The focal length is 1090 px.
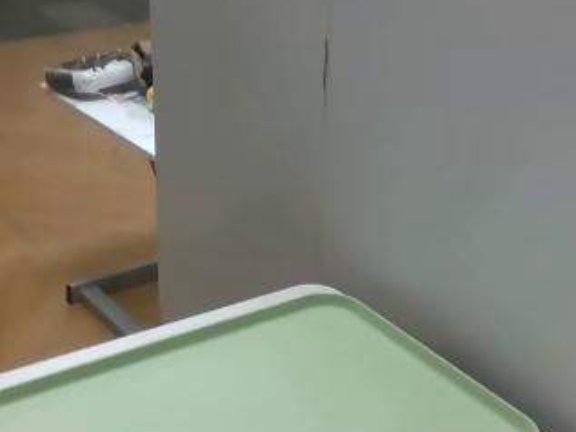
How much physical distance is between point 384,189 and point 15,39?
317.0 centimetres

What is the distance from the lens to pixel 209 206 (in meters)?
1.132

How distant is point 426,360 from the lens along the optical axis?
2.735 feet

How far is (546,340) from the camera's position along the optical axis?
29.33 inches

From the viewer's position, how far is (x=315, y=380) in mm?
811

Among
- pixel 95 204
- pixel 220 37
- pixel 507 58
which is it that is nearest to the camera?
pixel 507 58

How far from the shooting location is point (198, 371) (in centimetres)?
81.8

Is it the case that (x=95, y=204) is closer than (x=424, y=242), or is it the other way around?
(x=424, y=242)

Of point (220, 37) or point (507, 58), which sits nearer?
point (507, 58)

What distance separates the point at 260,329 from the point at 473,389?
0.577ft

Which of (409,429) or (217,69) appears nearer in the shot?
(409,429)

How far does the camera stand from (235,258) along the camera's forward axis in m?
1.107

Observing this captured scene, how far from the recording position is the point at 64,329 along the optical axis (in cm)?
216.8

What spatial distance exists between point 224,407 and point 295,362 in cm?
8.0

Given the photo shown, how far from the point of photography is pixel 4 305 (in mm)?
2236

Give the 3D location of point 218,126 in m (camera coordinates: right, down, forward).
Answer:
(-0.067, -0.088, 1.066)

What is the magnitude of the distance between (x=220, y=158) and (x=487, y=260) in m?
0.380

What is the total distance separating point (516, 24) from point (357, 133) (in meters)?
0.201

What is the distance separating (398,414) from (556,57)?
266 millimetres

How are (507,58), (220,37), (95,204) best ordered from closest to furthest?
1. (507,58)
2. (220,37)
3. (95,204)

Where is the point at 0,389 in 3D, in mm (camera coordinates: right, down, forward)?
(-205, 124, 766)

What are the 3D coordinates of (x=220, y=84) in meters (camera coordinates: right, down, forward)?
(-0.064, -0.125, 1.041)

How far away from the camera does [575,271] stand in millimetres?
705
